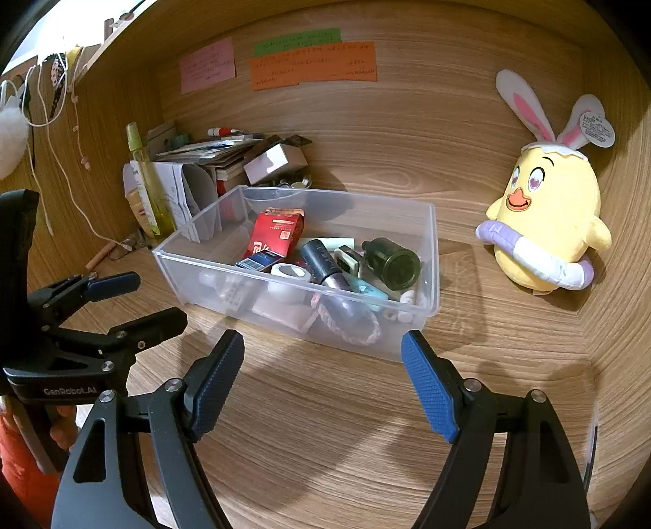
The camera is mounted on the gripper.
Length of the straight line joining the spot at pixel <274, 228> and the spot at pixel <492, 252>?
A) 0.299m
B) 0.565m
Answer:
A
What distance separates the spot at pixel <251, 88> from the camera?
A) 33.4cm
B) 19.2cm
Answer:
A
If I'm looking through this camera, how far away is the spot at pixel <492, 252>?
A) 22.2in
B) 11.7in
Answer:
B
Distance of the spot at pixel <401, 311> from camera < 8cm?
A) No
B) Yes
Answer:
A
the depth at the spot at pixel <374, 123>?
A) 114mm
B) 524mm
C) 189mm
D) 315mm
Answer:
D
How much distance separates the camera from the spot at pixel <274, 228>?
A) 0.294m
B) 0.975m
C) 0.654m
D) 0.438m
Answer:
A
